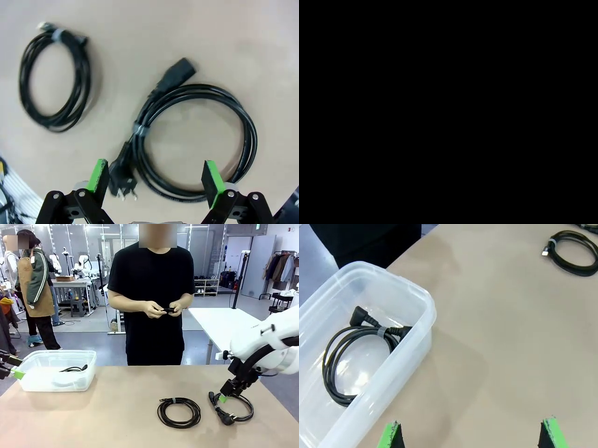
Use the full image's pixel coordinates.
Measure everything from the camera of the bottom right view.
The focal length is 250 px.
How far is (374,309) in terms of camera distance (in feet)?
1.56

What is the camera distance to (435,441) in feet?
1.15

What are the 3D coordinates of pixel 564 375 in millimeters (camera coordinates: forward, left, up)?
(387, -199, -65)

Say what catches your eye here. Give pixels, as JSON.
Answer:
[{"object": "clear bin", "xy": [421, 320]}]

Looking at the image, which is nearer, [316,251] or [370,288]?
[370,288]

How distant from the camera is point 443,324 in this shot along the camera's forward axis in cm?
46.1

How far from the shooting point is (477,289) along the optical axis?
0.50 metres

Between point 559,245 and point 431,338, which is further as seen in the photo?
point 559,245

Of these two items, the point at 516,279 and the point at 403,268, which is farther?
the point at 403,268

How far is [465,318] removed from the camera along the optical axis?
46.5 cm

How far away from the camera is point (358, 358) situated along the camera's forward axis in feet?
1.41

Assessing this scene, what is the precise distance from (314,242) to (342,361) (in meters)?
2.38

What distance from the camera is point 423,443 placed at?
35.1 cm

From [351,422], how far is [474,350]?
23.7 cm

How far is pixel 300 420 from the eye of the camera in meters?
0.38

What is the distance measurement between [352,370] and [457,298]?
9.61 inches

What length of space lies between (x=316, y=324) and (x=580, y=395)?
1.568 ft

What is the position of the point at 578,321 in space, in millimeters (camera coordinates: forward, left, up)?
(442, -255, 33)
